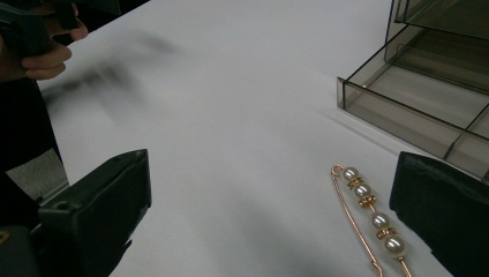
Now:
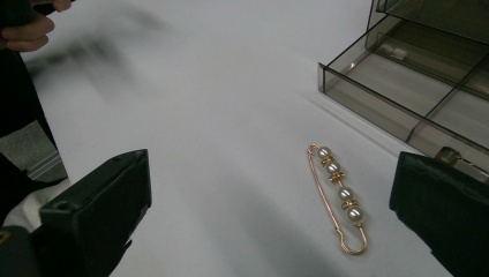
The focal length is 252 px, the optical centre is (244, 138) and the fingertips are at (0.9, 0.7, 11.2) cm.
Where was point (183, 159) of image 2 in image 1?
[192, 180]
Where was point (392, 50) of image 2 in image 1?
[415, 61]
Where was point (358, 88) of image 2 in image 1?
[382, 101]
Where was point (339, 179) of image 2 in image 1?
[370, 203]
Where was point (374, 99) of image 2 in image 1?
[402, 113]
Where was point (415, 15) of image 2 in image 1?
[438, 24]
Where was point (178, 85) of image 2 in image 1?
[188, 106]
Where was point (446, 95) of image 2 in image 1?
[486, 106]
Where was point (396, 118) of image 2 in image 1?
[430, 133]
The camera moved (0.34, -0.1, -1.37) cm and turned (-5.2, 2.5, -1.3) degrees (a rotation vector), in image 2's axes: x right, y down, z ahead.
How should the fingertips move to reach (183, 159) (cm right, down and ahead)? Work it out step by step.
Same point in image 1: (192, 180)
Lens distortion: small
Without the rotation = (192, 180) rotated by (5.2, -2.5, 1.3) degrees = (180, 156)
Shift in x = 180 - 183 = -3 px, too small to triangulate
Estimated depth: about 20.7 cm
Right of the camera = (x - centre x) * depth / focal length = (183 - 244) * 20.7 / 252 = -5.0 cm
Down from the camera = (y - centre y) * depth / focal length = (159 - 138) * 20.7 / 252 = 1.7 cm
Offset = (right, down, depth) - fingertips = (-5.0, 1.7, 20.7) - (0.9, 0.7, 11.2) = (-5.9, 1.0, 9.5) cm
Would the fingertips close on that exact spot? no
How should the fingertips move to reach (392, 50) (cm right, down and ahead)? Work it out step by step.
Same point in image 1: (415, 61)
Lens distortion: small
Without the rotation = (415, 61) rotated by (5.2, -2.5, 1.3) degrees = (406, 42)
Shift in x = 406 - 392 = 14 px
Pixels from centre = 406 - 244 = 162 px
Depth = (focal length * move right - pixels from centre * move ahead) / shift = (252 * 0.34 - 162 * (-1.37)) / 14 = (85.68 - (-221.94)) / 14 = 307.62 / 14 = 22.0 cm
Right of the camera: about 13.1 cm
Down from the camera: about -7.8 cm
Offset = (right, down, depth) - fingertips = (13.1, -7.8, 22.0) - (0.9, 0.7, 11.2) = (12.2, -8.5, 10.8) cm
Would the fingertips close on that exact spot? no
